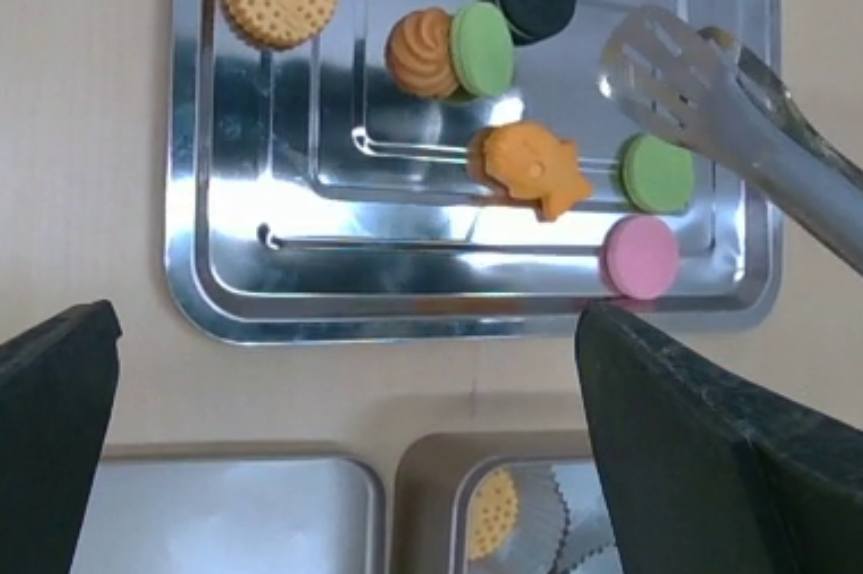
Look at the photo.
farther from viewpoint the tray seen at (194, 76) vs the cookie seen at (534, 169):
the cookie
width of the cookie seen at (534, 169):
3.8 centimeters
